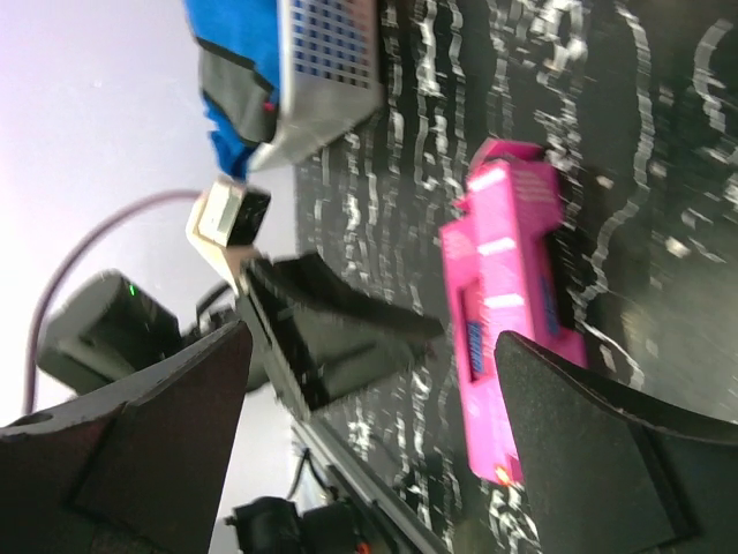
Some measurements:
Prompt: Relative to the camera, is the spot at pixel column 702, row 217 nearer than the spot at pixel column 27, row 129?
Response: Yes.

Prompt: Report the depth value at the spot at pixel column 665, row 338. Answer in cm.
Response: The photo places the spot at pixel column 665, row 338 at a depth of 20.2 centimetres.

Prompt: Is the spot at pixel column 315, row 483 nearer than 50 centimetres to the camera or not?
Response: No.

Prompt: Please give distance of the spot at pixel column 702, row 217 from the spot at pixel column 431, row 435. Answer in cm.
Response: Measured point to point, the spot at pixel column 702, row 217 and the spot at pixel column 431, row 435 are 27.4 centimetres apart.

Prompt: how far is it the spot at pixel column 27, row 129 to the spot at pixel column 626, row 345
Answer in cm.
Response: The spot at pixel column 27, row 129 and the spot at pixel column 626, row 345 are 76.3 centimetres apart.

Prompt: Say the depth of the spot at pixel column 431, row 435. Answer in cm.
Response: Relative to the camera, the spot at pixel column 431, row 435 sits at a depth of 39.0 centimetres.

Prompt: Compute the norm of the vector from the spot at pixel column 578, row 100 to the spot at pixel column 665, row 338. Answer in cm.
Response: From the spot at pixel column 578, row 100 to the spot at pixel column 665, row 338 it is 12.8 centimetres.

